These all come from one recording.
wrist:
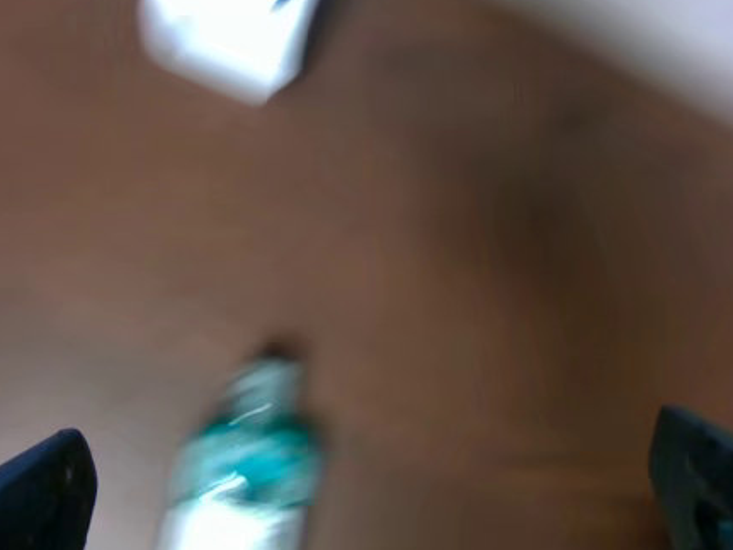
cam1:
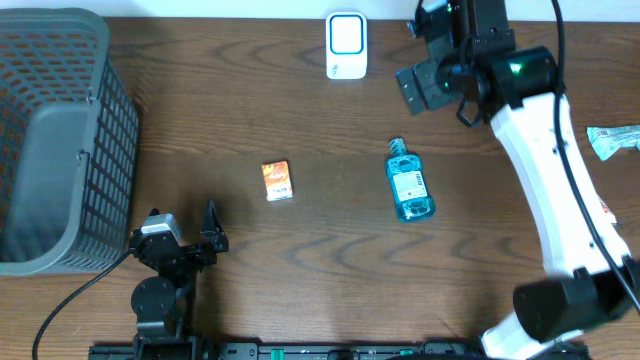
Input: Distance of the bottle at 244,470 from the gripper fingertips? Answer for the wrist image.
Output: 0.238 metres
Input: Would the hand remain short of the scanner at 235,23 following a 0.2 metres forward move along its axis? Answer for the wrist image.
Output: yes
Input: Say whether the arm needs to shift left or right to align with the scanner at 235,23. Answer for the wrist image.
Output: left
